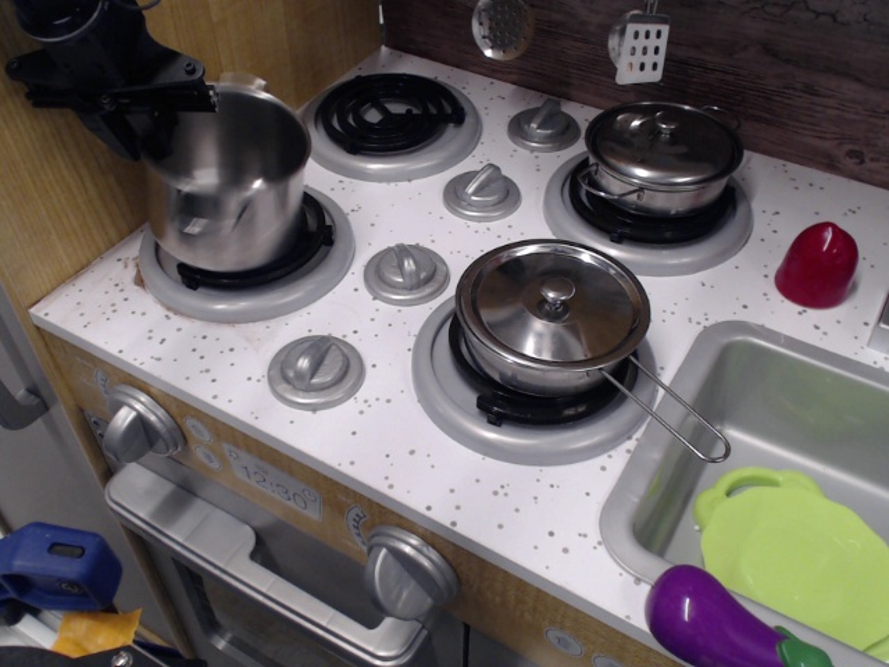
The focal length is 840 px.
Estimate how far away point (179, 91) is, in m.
0.439
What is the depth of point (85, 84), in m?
0.421
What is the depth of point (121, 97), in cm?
44.1
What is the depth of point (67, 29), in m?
0.378
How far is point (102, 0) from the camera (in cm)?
38.2
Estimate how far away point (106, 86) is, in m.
0.421
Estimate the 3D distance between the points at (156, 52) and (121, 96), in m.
0.033
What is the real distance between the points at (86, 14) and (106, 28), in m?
0.018
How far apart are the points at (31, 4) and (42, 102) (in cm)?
9.3
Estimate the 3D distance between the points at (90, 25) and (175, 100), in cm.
6.6
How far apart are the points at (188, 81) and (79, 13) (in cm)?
5.8
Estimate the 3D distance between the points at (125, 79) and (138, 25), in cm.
3.3
